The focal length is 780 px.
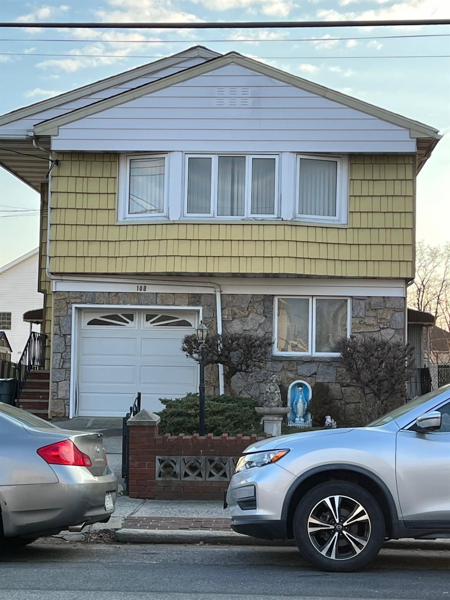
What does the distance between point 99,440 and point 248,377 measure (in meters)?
7.55

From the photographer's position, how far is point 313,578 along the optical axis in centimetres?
609

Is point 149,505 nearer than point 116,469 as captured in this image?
Yes

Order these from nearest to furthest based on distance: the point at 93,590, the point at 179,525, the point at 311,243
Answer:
1. the point at 93,590
2. the point at 179,525
3. the point at 311,243

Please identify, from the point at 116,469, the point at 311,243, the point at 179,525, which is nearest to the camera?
the point at 179,525

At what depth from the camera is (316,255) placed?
14.4 m

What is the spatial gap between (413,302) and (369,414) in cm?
2849

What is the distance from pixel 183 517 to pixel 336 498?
280 cm

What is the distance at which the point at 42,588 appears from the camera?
5691 mm

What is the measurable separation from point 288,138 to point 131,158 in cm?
304

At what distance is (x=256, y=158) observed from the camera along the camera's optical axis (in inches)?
576

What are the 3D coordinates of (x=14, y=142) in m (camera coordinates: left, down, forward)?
(4.33, -3.23, 15.95)

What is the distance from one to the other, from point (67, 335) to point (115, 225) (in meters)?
2.31

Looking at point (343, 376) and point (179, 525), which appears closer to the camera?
point (179, 525)

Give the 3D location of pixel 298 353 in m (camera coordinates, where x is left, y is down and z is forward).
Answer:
(-1.39, 1.01, 14.69)

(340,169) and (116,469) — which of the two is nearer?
(116,469)

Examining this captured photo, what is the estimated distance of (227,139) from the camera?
14547 millimetres

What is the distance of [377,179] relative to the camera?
14.6 metres

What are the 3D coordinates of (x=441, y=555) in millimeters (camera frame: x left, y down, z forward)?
(-2020, 2383, 7242)

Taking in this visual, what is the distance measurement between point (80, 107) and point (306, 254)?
5.60m

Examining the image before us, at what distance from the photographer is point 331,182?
48.5 feet

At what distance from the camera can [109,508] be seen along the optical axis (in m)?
6.97

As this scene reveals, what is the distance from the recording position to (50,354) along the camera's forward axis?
1708 centimetres
